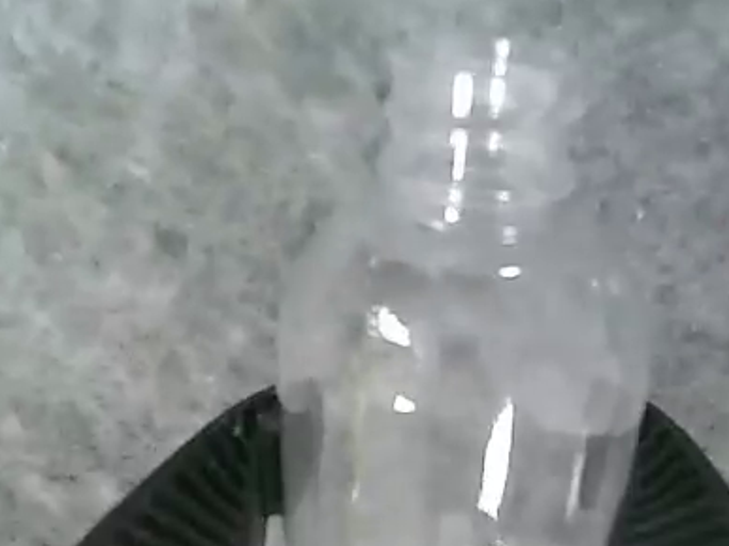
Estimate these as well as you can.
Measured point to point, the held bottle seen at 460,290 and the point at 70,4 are 6.5 centimetres apart.
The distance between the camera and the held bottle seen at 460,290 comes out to 11.8 centimetres.
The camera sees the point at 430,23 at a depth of 11.3 centimetres.
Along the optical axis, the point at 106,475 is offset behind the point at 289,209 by 2.1 centimetres.
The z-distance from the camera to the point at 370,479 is 12.9 centimetres.
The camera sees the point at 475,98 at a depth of 11.0 centimetres.
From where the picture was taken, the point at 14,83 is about 12.1 centimetres away.
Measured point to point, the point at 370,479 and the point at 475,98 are 5.9 centimetres apart.
